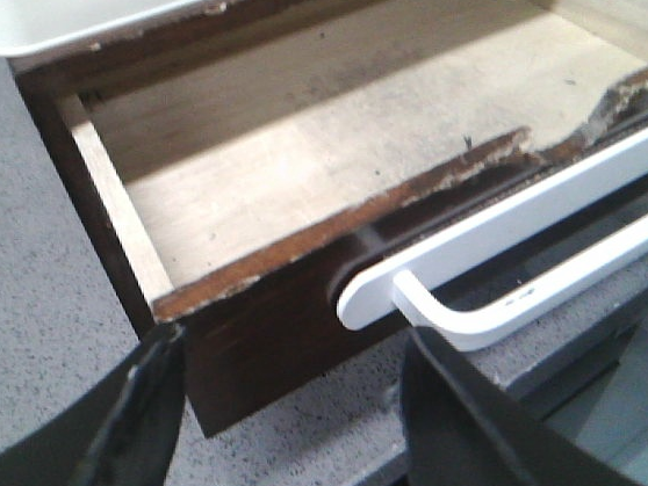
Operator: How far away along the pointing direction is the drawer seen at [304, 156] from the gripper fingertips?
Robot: 0.199 m
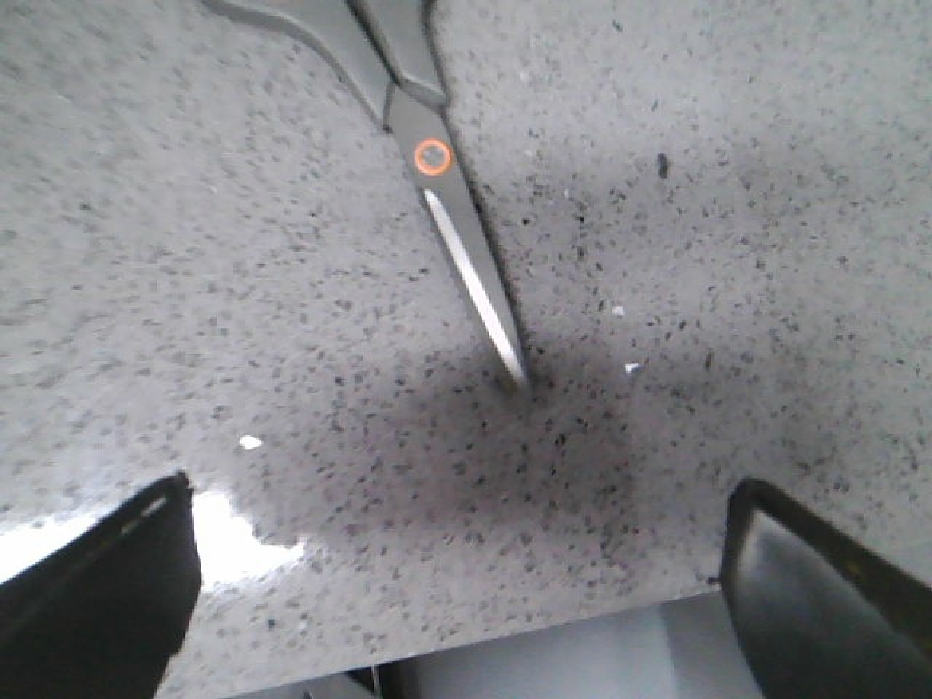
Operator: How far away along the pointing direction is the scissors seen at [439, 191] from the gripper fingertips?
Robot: 0.111 m
